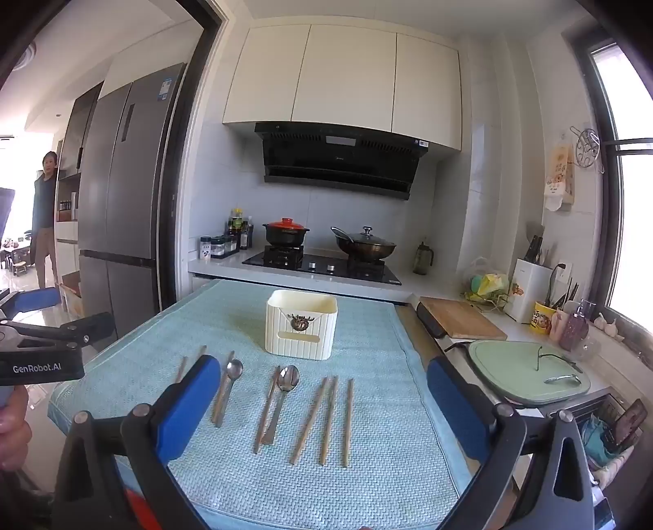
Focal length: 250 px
How far away does the spot at [414, 392] sit from the point where this was shot?

48.2 cm

Camera-wise, the spot at [270, 352] or the spot at [251, 168], which is closer?

The spot at [270, 352]

Report the depth value at the spot at [189, 322].

64.5 cm

How far off is the spot at [403, 80] from whoever took this picture?

92.8 cm

Give me the range from the camera to the spot at [529, 304].

74.1 cm

